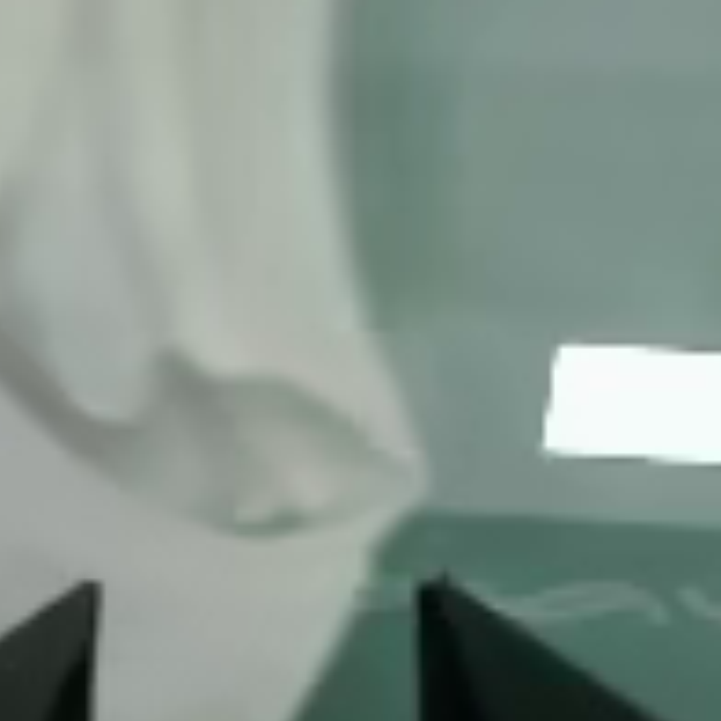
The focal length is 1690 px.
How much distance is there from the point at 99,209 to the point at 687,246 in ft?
0.300

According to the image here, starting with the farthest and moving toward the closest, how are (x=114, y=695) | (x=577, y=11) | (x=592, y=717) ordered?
(x=114, y=695), (x=577, y=11), (x=592, y=717)

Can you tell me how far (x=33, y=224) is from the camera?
262 mm

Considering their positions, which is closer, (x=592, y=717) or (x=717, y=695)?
(x=592, y=717)

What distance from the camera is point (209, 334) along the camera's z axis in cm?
27.6

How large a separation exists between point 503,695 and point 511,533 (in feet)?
0.469

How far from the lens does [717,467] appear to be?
29.4cm

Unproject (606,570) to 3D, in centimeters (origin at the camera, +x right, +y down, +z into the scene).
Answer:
(4.4, 3.8, 31.1)

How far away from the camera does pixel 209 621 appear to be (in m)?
0.319

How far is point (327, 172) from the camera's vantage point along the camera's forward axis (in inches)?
10.04

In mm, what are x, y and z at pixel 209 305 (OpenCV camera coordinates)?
(-24, -9, 272)

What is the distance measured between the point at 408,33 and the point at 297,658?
0.447ft

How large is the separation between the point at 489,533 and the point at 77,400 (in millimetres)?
78

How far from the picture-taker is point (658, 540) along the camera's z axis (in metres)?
0.306

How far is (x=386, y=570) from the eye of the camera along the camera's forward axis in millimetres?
311

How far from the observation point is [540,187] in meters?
0.257

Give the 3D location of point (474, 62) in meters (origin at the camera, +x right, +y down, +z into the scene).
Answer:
(0.016, -0.043, 0.242)

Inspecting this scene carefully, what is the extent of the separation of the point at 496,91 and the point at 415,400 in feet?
0.203

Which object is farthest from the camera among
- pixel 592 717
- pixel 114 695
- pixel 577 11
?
pixel 114 695

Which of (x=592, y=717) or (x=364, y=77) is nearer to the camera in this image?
(x=592, y=717)

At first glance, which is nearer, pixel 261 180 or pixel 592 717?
pixel 592 717

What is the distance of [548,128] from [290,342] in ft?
0.188

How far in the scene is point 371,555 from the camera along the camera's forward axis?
30.8cm
